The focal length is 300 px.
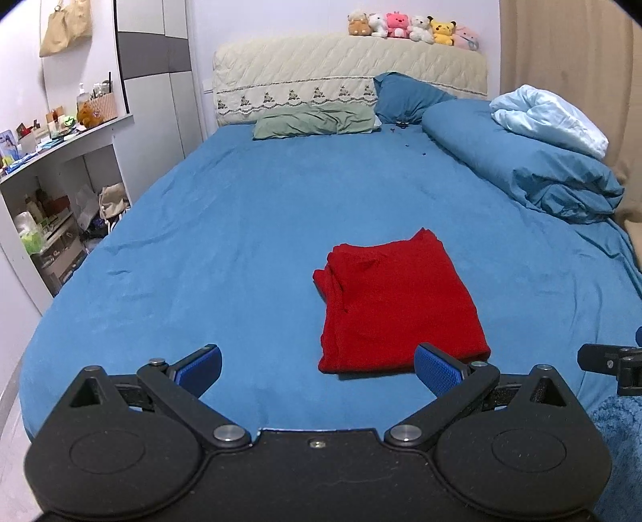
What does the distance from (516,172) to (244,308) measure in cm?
75.7

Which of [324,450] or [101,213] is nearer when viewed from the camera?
[324,450]

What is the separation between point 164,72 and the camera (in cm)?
117.1

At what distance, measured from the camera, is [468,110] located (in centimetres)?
94.6

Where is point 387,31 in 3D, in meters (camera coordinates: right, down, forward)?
(0.424, -1.539, 1.352)

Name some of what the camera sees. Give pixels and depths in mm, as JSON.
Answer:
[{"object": "bed", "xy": [249, 225], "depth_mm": 633}]

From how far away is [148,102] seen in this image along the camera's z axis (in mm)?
1074

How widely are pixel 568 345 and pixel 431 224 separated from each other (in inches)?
14.97

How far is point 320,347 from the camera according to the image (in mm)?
377

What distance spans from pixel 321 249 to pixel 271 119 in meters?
1.117

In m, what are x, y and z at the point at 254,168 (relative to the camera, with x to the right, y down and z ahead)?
(-0.222, -0.372, 0.947)

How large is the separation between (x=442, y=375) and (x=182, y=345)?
367mm

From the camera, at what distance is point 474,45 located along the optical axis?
1336 mm

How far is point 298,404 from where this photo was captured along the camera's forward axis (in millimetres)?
314

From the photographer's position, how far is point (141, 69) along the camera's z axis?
0.960 m

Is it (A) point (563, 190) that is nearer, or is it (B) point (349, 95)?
(A) point (563, 190)

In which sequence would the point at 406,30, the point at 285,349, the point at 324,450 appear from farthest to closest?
the point at 406,30 > the point at 285,349 > the point at 324,450

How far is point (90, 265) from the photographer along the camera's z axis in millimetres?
546
